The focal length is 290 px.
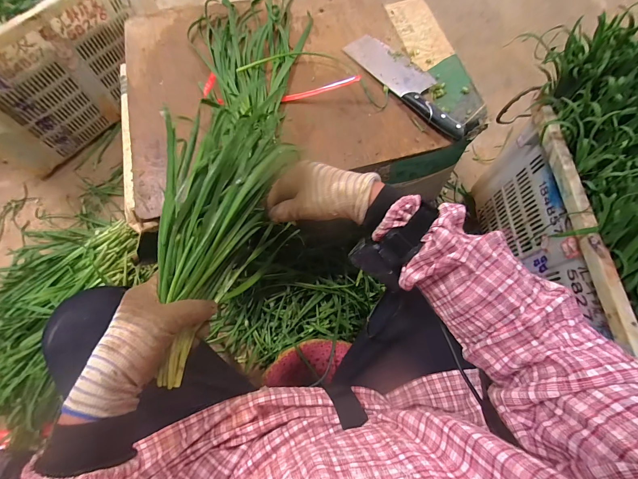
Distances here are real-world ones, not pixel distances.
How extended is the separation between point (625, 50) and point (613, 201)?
0.263m

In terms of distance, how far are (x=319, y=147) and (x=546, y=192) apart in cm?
46.2

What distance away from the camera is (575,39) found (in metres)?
0.504

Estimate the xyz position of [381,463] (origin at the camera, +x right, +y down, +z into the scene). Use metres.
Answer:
(0.049, 0.177, 0.229)

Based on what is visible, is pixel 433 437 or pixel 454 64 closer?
pixel 433 437

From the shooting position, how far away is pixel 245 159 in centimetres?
34.6

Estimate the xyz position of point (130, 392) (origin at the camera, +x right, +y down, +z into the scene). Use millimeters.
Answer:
(-173, 141, 265)

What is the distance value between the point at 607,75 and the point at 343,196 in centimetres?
57.0

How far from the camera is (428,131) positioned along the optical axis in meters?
0.484

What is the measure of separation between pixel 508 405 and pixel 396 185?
0.456 metres

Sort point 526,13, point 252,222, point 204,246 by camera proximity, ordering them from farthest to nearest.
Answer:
point 526,13 > point 252,222 > point 204,246

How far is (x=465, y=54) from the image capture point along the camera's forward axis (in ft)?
3.952

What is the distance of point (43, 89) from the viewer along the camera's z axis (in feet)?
2.428

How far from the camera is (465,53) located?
3.948ft

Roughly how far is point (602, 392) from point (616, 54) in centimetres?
59.6

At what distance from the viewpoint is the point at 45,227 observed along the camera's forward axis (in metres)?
0.837

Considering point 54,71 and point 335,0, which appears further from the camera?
point 54,71

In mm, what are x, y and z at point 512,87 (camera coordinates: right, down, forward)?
(675, -528, 1008)

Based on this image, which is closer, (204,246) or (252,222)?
(204,246)

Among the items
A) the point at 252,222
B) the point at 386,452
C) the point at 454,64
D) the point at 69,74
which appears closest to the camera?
the point at 386,452

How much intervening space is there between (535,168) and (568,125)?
0.111m

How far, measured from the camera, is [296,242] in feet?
2.325

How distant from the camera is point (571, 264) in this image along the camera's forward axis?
519 mm
